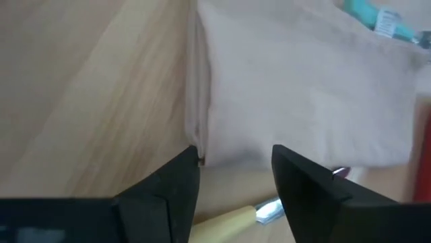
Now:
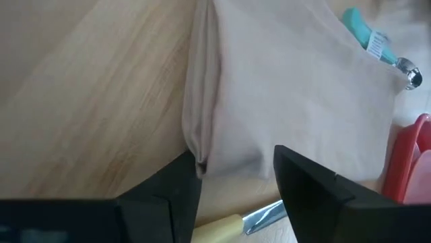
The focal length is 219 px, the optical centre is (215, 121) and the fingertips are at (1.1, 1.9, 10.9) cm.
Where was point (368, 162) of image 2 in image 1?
[391, 146]
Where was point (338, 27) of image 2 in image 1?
[335, 13]
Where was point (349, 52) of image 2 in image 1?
[352, 36]
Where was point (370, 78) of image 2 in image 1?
[382, 58]
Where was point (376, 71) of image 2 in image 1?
[388, 50]
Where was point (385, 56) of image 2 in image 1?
[400, 33]
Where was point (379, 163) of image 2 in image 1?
[405, 146]
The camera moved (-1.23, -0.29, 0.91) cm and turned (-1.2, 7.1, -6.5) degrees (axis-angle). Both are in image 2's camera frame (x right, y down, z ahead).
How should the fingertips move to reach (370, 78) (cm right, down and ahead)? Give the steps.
Match in image 1: (382, 58)
Lens distortion: small
With the camera's turn undone = (382, 58) rotated by (1.2, -7.1, 6.5) degrees = (349, 75)
Disparity in x = 349 − 370 = -21 px
Pixels from centre = 349 − 215 = 134 px
Depth = (focal length × move right − pixels from centre × move ahead) ÷ disparity = (219 × (-1.23) − 134 × 0.91) ÷ (-21) = (-269.37 − 121.94) ÷ (-21) = -391.31 ÷ (-21) = 18.6 cm
Right of the camera ≈ 13.4 cm
Down from the camera ≈ -3.7 cm
From the fingertips = (right, down, depth) − fingertips = (13.4, -3.7, 18.6) − (1.1, 1.9, 10.9) = (12.3, -5.6, 7.7) cm
Between the fingers? no
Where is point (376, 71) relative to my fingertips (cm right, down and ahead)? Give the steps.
Match in image 1: (388, 50)
Lens distortion: small
With the camera's turn undone = (388, 50) rotated by (1.2, -7.1, 6.5) degrees = (355, 68)
Disparity in x = 355 − 376 = -21 px
Pixels from centre = 355 − 215 = 140 px
Depth = (focal length × move right − pixels from centre × move ahead) ÷ disparity = (219 × (-1.23) − 140 × 0.91) ÷ (-21) = (-269.37 − 127.4) ÷ (-21) = -396.77 ÷ (-21) = 18.9 cm
Right of the camera ≈ 14.1 cm
Down from the camera ≈ -4.3 cm
From the fingertips = (right, down, depth) − fingertips = (14.1, -4.3, 18.9) − (1.1, 1.9, 10.9) = (13.0, -6.2, 8.0) cm
Between the fingers? no
